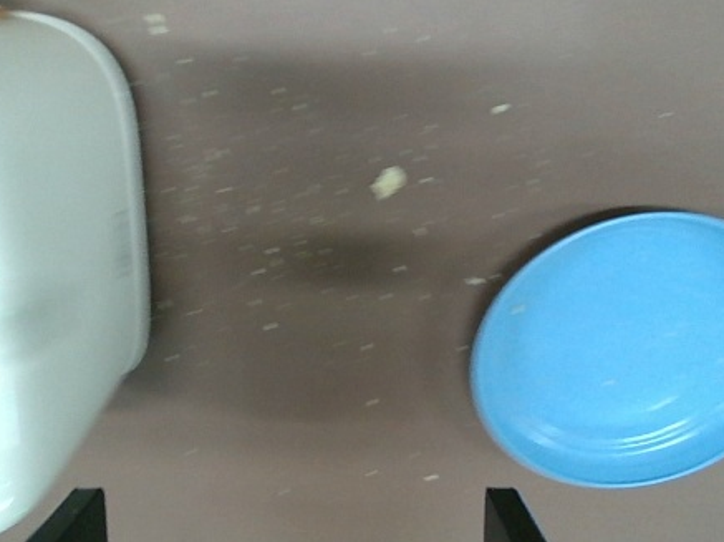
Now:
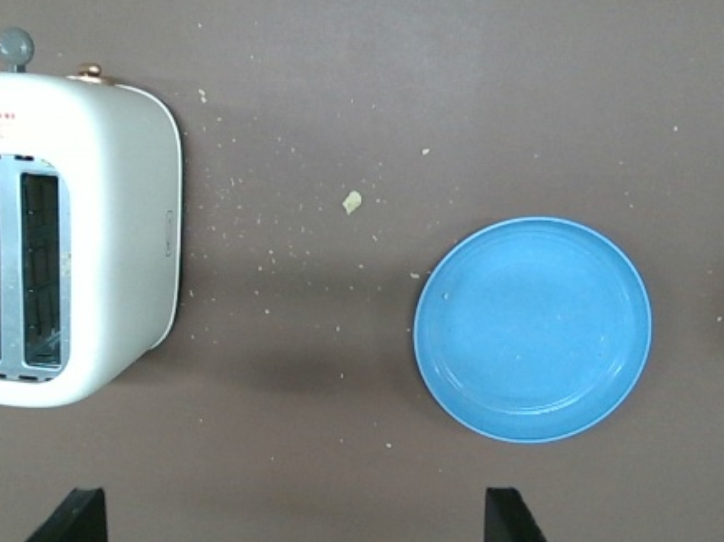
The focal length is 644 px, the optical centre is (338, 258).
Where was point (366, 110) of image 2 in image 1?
[412, 44]
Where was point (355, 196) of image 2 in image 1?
[393, 174]
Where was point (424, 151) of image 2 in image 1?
[498, 108]
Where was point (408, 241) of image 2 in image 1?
[468, 234]
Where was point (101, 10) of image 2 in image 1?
out of view
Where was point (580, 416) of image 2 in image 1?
[686, 455]
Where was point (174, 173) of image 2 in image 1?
[123, 153]
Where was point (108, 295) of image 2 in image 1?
[24, 398]
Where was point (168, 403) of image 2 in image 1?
[148, 433]
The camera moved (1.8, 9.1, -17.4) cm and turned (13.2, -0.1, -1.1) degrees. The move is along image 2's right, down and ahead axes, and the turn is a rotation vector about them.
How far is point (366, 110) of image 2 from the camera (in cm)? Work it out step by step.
In image 1: (412, 44)
Lens distortion: small
With the camera's turn undone = (412, 44) rotated by (-13.2, 0.1, 1.1) degrees = (412, 201)
Disparity in y = 201 − 110 = 91 px
Pixels from centre = 201 − 258 = -57 px
Depth = (focal length × move down − pixels from centre × move ahead) / disparity = (644 × 9.1 − (-57) × (-17.4)) / 91 = (5860.4 − 991.8) / 91 = 4868.6 / 91 = 53.5 cm
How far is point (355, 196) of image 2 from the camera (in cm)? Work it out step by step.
In image 1: (393, 174)
Lens distortion: small
With the camera's turn undone = (393, 174) rotated by (-13.2, 0.1, 1.1) degrees = (394, 324)
Disparity in y = 324 − 196 = 128 px
Pixels from centre = 324 − 258 = 66 px
Depth = (focal length × move down − pixels from centre × move ahead) / disparity = (644 × 9.1 − 66 × (-17.4)) / 128 = (5860.4 − (-1148.4)) / 128 = 7008.8 / 128 = 54.8 cm
